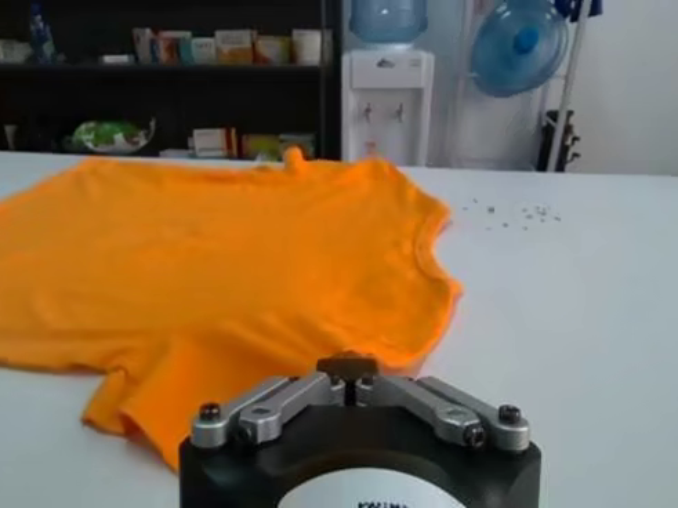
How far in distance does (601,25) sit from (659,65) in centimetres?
27.1

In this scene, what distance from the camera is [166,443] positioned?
234 mm

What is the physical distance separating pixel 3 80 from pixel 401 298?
244.7cm

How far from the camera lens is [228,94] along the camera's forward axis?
6.264ft

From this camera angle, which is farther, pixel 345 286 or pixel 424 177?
pixel 424 177

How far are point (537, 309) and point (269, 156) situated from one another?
1.604m

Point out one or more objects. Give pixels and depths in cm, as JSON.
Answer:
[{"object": "sleeve", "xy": [145, 394], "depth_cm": 25.2}]

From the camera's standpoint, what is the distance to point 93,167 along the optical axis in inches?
25.60

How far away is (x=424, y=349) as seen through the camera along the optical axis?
0.972ft

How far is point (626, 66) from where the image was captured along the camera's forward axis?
5.653 feet

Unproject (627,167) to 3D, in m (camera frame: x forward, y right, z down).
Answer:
(1.891, 1.185, -0.355)

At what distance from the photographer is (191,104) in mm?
1952

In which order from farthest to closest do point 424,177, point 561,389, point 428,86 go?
point 428,86
point 424,177
point 561,389

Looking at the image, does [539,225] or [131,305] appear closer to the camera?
[131,305]

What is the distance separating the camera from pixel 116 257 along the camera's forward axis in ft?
1.383

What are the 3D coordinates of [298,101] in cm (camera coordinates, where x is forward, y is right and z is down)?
(187.9, -16.9, -63.5)

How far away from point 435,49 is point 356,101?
456 millimetres

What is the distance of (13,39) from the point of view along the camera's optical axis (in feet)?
6.430
